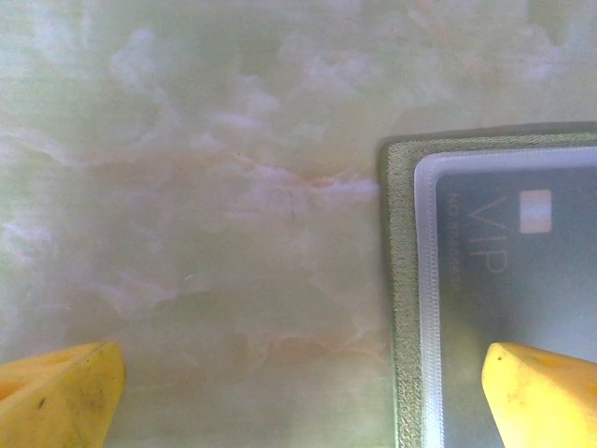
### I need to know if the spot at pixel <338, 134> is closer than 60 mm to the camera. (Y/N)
N

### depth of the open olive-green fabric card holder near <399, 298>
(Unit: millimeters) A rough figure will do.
100 mm

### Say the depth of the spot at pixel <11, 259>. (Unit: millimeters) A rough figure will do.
92 mm

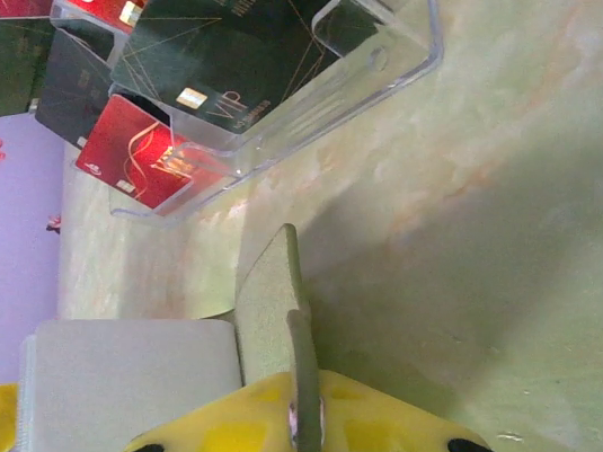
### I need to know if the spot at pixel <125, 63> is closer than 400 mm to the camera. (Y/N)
Y

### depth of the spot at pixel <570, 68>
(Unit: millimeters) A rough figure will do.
81 mm

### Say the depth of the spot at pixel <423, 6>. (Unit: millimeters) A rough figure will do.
111 mm

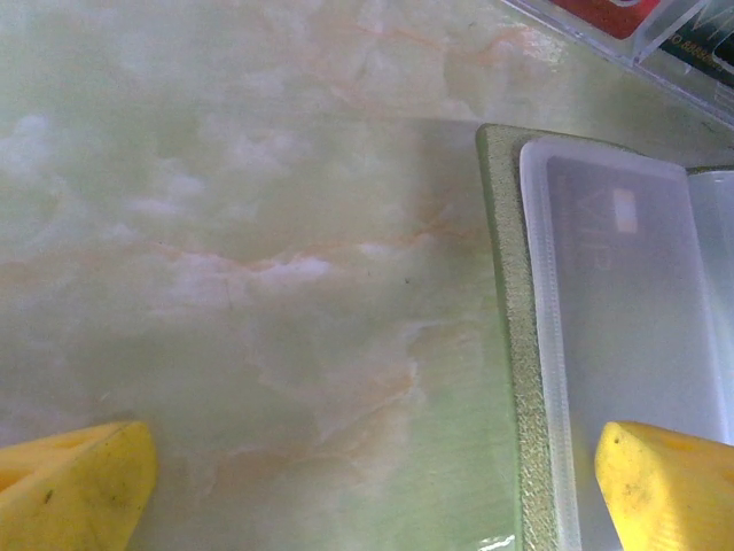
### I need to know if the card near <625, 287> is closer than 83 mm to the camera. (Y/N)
N

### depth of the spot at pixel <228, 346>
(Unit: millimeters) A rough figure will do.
102 mm

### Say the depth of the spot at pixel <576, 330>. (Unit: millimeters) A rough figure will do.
103 mm

